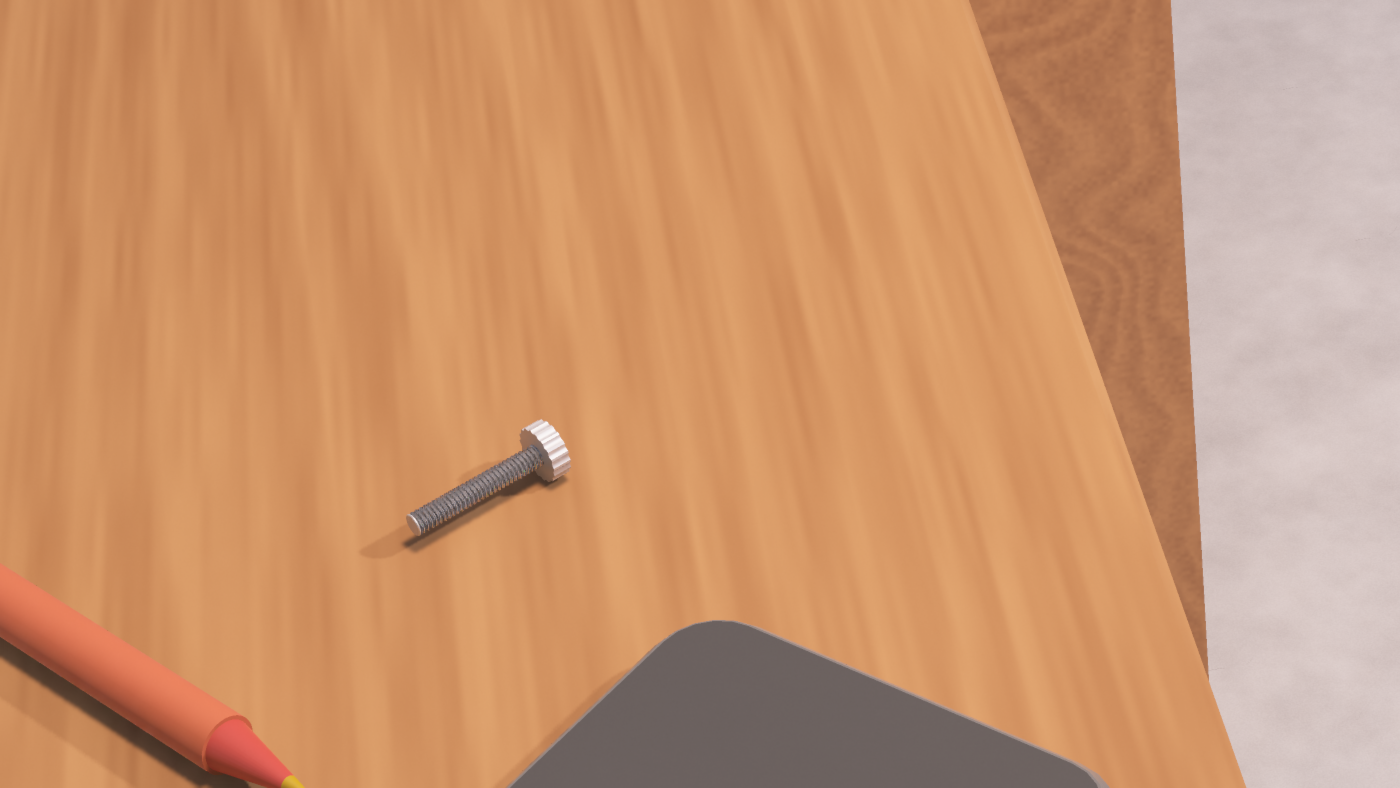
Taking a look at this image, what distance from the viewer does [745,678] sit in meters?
0.49

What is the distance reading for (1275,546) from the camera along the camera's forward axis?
1614 mm

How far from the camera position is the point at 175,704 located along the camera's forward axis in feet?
1.64

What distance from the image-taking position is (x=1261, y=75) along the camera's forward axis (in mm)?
1929

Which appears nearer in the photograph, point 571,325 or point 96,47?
point 571,325

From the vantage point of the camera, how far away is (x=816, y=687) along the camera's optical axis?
1.597 feet

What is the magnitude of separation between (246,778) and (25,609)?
5.3cm

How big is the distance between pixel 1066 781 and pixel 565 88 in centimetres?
21.7

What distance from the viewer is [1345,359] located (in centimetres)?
171.8

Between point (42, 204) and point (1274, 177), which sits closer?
point (42, 204)

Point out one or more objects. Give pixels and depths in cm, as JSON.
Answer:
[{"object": "bolt", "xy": [532, 457], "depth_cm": 54.1}]

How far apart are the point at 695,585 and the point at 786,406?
44 millimetres

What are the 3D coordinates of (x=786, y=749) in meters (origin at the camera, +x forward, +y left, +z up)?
(0.478, -0.012, -0.050)

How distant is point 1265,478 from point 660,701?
1.20 m

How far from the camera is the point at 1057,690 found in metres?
0.49

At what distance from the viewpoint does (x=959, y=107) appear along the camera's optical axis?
0.61 metres

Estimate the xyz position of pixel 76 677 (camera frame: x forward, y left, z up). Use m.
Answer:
(0.514, 0.094, -0.043)

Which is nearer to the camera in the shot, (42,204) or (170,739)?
(170,739)
